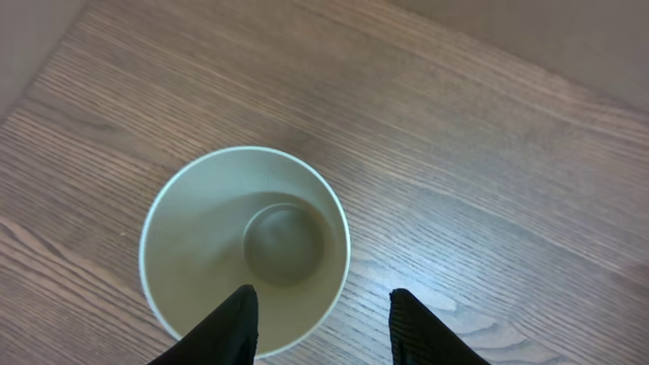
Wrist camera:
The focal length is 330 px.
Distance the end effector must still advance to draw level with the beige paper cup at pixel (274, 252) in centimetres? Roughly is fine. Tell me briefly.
16 cm.
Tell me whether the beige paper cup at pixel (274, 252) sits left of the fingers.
Yes.
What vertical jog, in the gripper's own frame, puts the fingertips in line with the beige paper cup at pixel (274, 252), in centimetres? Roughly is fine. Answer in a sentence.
You'd move 11 cm down.
